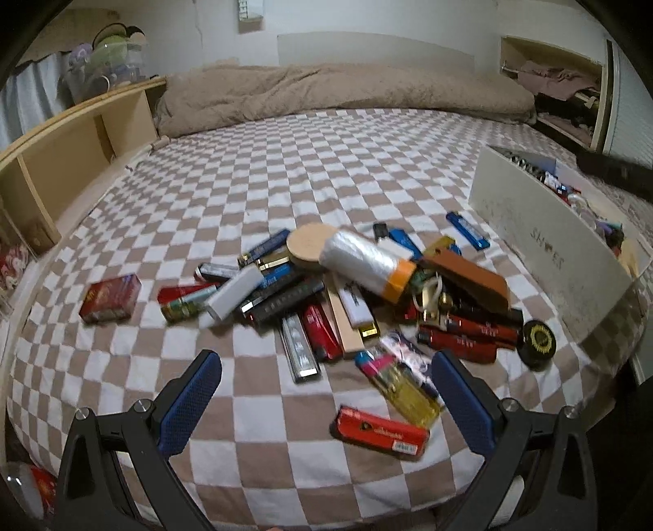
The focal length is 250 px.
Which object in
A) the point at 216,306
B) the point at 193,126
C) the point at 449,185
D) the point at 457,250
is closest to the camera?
the point at 216,306

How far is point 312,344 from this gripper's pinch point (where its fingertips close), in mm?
84

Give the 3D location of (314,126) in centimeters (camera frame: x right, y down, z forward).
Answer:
(-2.9, -49.2, 69.6)

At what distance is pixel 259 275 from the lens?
0.250m

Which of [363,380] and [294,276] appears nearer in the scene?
[363,380]

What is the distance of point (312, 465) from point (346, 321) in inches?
4.94

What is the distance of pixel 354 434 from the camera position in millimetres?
152

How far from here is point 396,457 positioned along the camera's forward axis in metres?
0.145

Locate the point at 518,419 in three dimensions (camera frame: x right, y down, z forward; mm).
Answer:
(61, 43, 51)

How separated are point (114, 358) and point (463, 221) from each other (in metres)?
0.477

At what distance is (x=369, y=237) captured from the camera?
1.038 feet

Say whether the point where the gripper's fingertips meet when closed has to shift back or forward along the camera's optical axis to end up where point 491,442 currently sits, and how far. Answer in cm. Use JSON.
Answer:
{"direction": "back", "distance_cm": 7.9}

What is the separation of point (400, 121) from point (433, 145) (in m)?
0.253

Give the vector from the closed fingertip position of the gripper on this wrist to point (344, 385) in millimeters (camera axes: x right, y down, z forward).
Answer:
(17, 49, 57)

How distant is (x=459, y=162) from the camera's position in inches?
19.38

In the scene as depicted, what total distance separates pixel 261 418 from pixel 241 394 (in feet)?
0.086

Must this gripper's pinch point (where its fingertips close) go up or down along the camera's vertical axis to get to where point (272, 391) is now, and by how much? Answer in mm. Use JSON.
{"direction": "down", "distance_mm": 54}

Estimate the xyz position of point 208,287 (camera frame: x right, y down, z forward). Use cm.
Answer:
(-12.0, 0.7, 24.1)

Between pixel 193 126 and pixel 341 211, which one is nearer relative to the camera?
pixel 341 211

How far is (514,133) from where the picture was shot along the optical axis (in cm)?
73.1

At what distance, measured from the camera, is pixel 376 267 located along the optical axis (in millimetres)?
215

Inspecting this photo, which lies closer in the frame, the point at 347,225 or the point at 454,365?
the point at 454,365

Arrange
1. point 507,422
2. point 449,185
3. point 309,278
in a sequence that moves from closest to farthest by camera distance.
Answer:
point 507,422 → point 309,278 → point 449,185

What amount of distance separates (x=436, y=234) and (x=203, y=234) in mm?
339

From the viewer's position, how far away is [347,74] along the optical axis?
0.814 metres

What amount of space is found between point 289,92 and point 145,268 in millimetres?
911

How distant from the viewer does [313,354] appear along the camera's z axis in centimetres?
20.3
